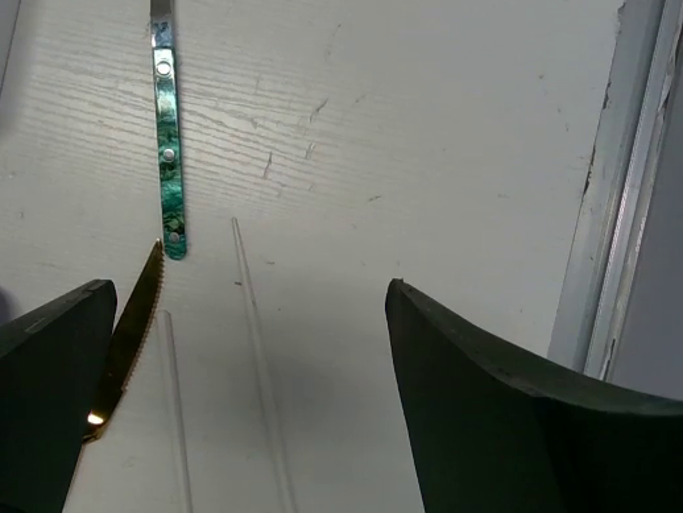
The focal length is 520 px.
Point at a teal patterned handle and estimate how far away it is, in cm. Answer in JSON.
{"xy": [161, 25], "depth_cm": 28.4}
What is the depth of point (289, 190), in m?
0.296
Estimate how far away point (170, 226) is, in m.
0.287
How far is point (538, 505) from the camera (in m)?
0.069
